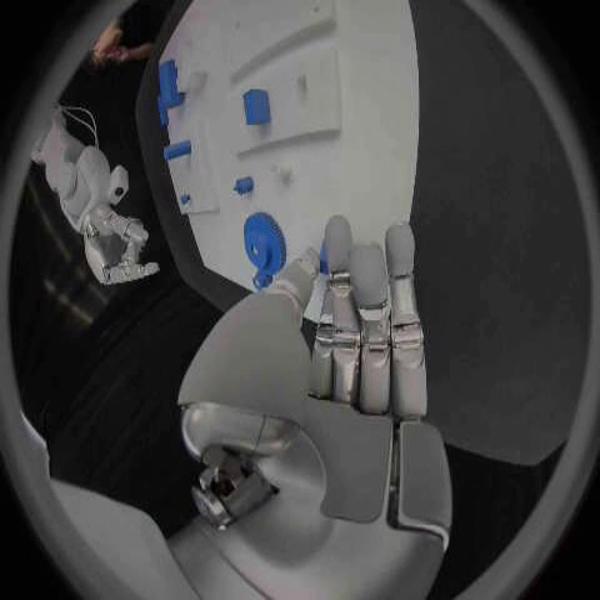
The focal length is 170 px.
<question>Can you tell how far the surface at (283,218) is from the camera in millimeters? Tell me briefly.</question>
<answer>Estimated at 166 mm.</answer>
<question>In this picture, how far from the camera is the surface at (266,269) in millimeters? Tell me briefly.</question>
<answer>About 189 mm from the camera.</answer>
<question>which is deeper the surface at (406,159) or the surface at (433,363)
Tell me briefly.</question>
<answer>The surface at (433,363) is further away.</answer>
